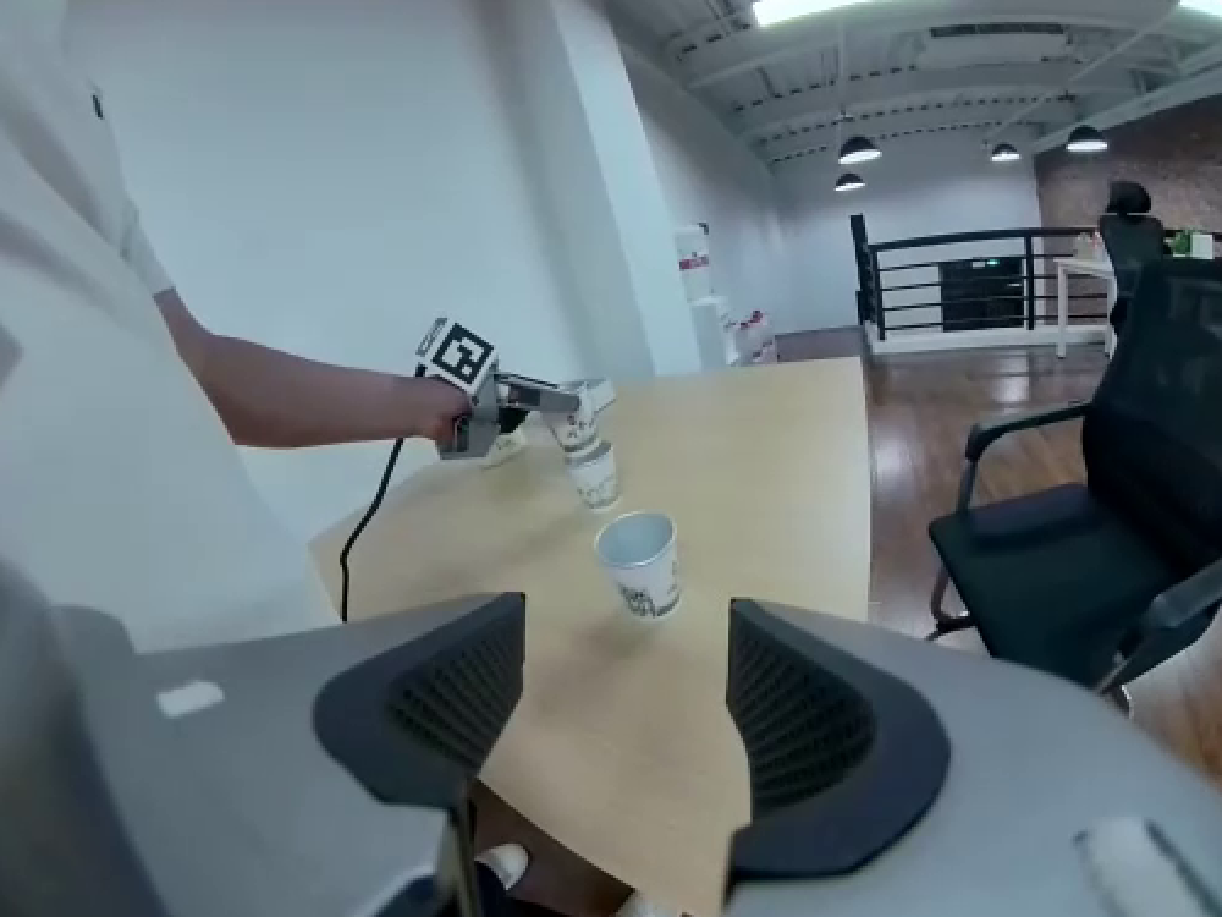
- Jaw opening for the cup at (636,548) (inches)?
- 2.3 inches wide.
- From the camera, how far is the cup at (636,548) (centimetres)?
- About 35.0 centimetres from the camera.
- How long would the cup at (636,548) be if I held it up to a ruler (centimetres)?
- Approximately 10.0 centimetres.
